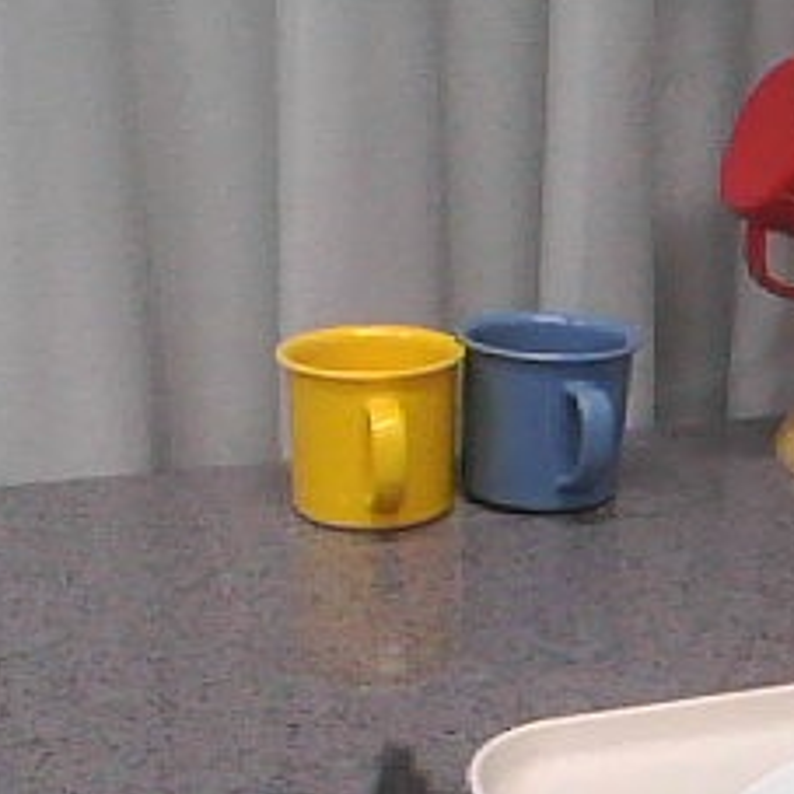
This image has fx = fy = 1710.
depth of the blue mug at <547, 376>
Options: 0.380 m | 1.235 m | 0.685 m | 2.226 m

0.685 m

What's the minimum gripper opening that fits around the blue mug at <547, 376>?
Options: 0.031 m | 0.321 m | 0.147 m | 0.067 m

0.067 m

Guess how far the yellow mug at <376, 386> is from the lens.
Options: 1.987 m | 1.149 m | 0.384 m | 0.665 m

0.665 m

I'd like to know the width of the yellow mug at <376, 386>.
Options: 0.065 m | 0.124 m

0.065 m

